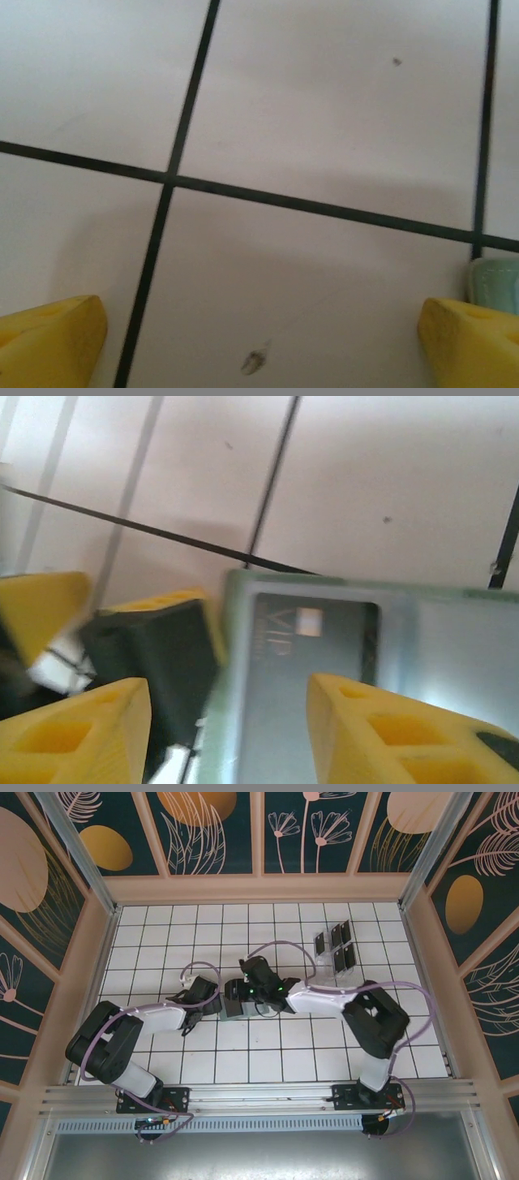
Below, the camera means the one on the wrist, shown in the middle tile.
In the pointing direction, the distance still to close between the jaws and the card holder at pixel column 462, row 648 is 1.5 inches.
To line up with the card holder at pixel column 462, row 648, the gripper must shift right.
